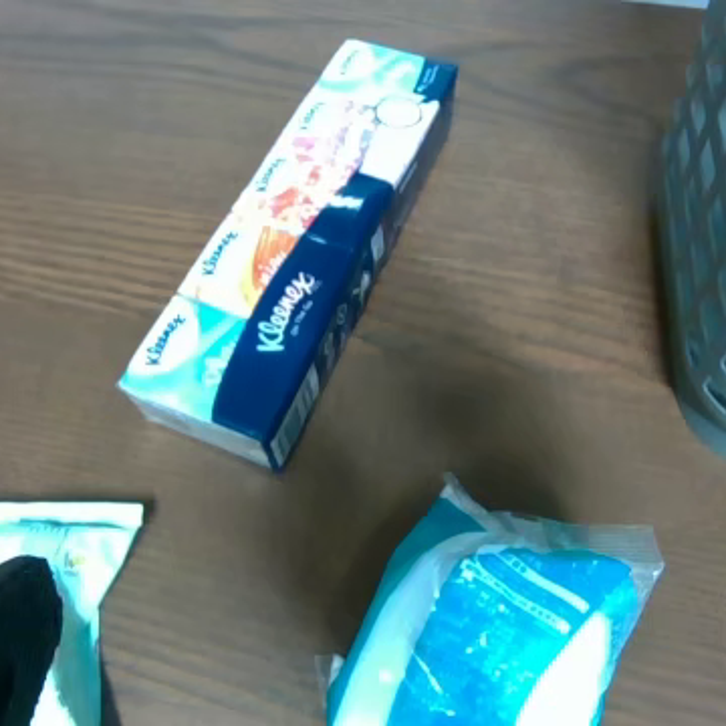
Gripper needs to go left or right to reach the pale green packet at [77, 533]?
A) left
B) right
A)
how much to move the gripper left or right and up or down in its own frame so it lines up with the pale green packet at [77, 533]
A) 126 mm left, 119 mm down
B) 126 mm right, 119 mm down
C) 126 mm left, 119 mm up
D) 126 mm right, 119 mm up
A)
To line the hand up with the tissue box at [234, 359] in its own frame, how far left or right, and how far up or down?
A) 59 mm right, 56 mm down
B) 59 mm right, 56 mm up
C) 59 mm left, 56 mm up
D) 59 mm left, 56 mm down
D)
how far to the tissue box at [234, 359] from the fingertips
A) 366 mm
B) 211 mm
B)
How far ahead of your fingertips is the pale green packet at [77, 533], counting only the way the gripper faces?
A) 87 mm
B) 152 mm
B)
